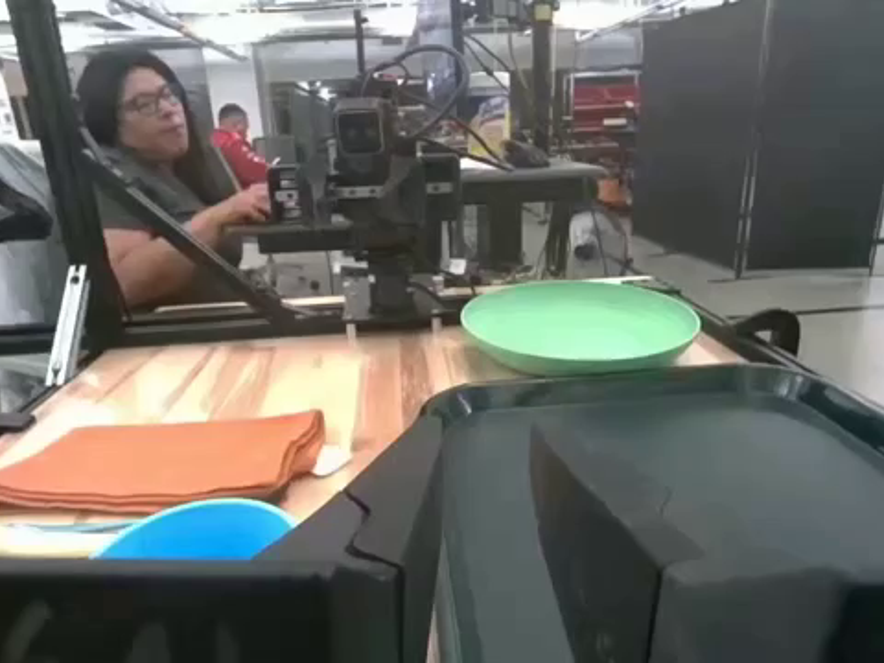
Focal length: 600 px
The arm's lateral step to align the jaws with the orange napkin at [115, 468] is 250 millimetres to the left.
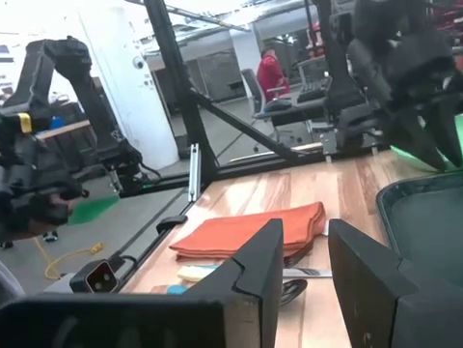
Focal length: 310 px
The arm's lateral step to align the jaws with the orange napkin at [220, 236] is 101 millimetres to the left.
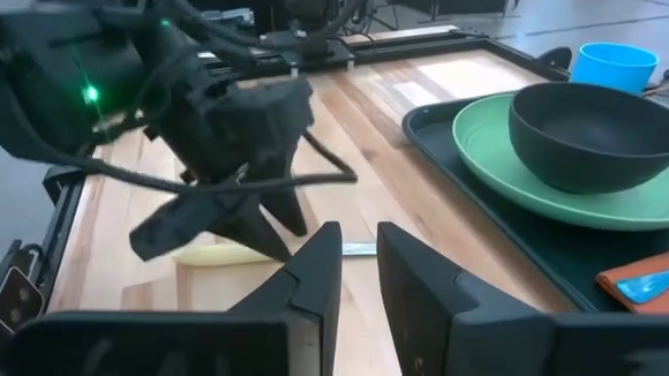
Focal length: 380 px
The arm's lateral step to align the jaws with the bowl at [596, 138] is 285 millimetres to the right.
